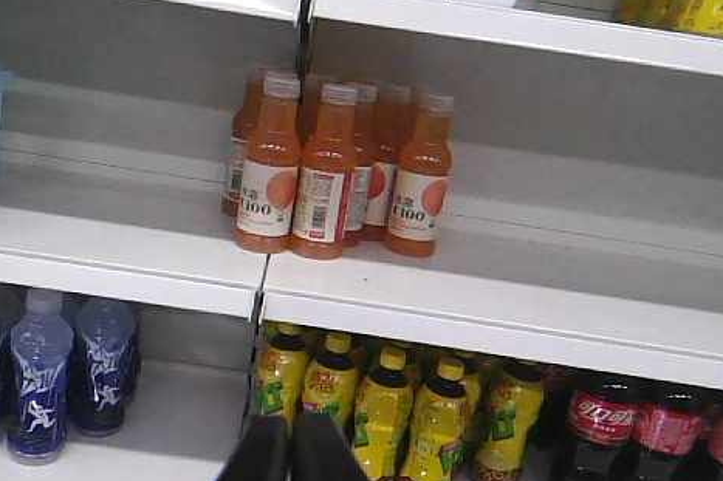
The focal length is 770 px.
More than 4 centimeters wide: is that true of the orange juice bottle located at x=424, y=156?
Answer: yes
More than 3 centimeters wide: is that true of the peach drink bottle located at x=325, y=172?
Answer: yes
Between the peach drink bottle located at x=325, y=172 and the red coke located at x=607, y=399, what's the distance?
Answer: 45.8 centimeters
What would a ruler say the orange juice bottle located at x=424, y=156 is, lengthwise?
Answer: 19.7 centimeters
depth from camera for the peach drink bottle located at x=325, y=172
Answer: 86.0 centimeters
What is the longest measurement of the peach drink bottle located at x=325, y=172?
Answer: 19.5 centimeters
